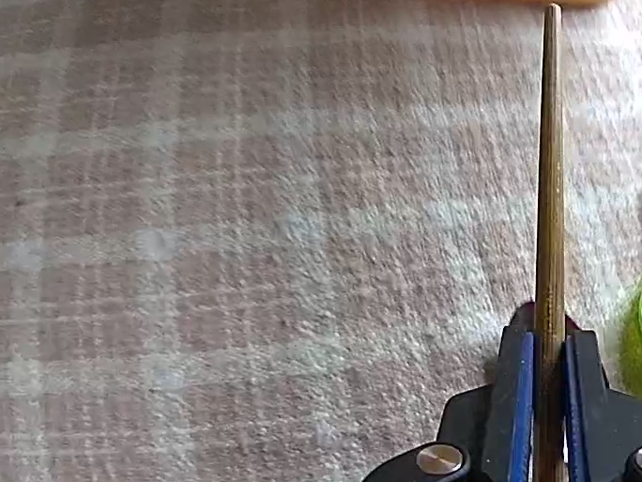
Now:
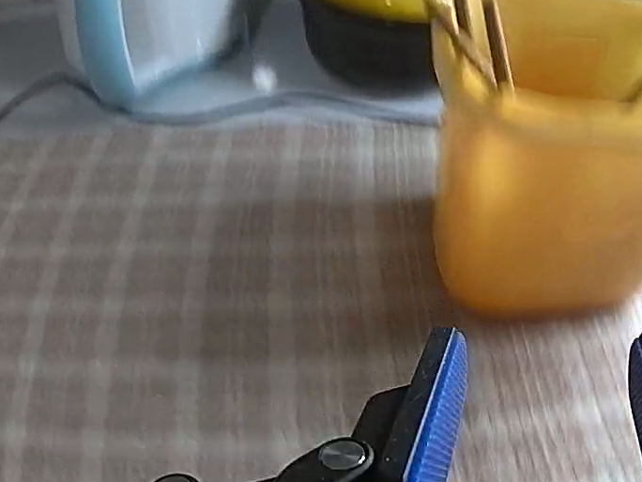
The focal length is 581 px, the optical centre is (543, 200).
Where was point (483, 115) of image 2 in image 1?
out of view
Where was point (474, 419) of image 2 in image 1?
[406, 109]
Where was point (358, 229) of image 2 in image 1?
out of view
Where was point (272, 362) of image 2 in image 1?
[160, 39]
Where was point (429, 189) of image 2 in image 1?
out of view
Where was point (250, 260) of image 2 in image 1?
out of view
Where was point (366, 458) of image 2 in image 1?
on the gripper
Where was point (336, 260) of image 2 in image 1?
out of view
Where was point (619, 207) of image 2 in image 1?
out of view
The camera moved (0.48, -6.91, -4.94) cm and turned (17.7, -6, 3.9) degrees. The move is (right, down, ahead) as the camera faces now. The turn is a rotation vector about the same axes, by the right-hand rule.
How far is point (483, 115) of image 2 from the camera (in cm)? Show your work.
In image 1: out of view, so can't triangulate
Estimated depth ≈ 20.1 cm
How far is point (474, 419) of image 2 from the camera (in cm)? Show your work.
In image 1: (406, 109)
Lens distortion: too large to triangulate
Estimated depth ≈ 25.3 cm
